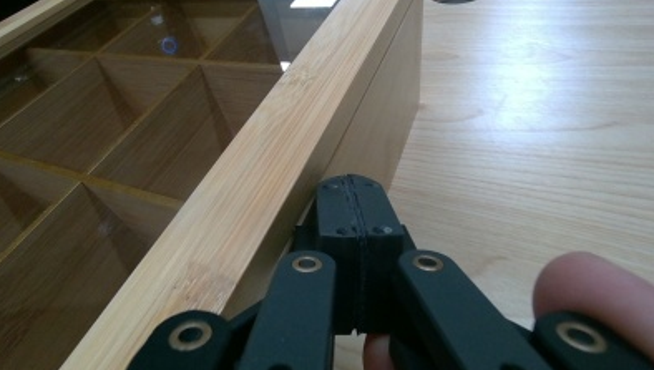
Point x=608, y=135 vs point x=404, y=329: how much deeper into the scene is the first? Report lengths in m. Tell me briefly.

The gap is 0.119 meters.

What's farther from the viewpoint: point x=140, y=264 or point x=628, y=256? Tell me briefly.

Looks like point x=628, y=256.

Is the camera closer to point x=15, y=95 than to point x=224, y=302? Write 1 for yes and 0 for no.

0

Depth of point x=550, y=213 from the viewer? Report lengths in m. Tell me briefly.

Close to 0.165 meters.

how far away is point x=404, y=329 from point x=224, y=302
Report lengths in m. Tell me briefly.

approx 0.035 meters

